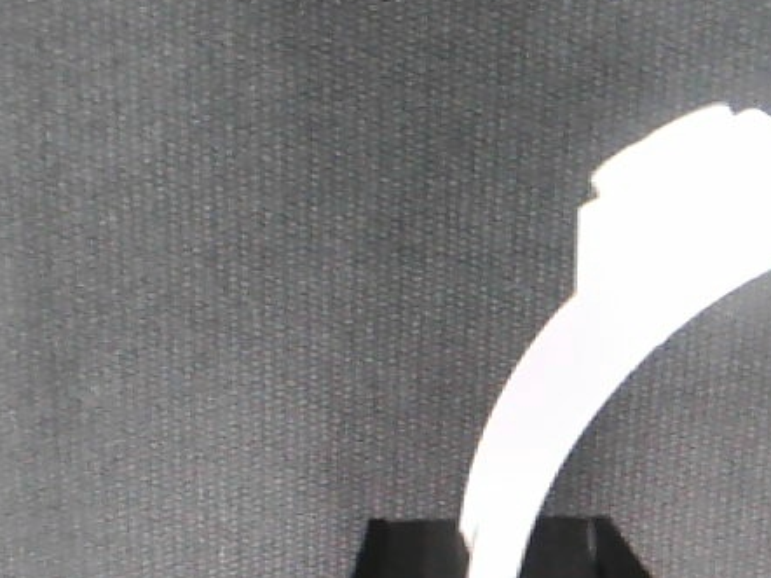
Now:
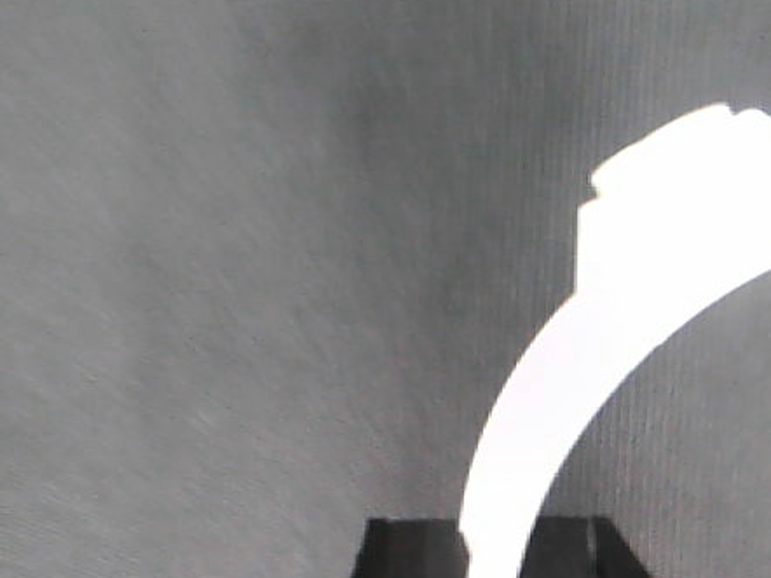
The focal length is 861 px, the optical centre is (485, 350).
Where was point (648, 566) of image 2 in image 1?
[655, 559]
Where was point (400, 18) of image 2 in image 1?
out of view
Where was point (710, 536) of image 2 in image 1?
[732, 523]
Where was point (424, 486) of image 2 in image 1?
[381, 468]
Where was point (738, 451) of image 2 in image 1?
[769, 420]
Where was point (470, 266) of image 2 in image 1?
[432, 191]
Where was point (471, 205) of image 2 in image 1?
[432, 109]
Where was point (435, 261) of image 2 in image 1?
[386, 184]
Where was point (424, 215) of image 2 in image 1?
[371, 124]
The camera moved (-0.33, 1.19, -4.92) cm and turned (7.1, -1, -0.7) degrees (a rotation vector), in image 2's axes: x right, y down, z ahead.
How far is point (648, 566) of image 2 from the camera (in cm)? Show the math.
Same point in image 1: (655, 559)
Lens distortion: small
With the camera's turn undone = (655, 559) rotated by (-7.1, 1, 0.7) degrees = (674, 679)
Parallax in y = 679 - 566 = 113 px
Pixels from centre = 679 - 350 = 329 px
Depth = (focal length × move down - pixels from centre × move ahead) / parallax = (861 × 1.19 - 329 × (-4.92)) / 113 = (1024.59 - (-1618.68)) / 113 = 2643.27 / 113 = 23.4 cm
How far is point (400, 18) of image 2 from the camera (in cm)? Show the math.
Same point in image 1: out of view, so can't triangulate
Estimated depth ≈ 22.7 cm
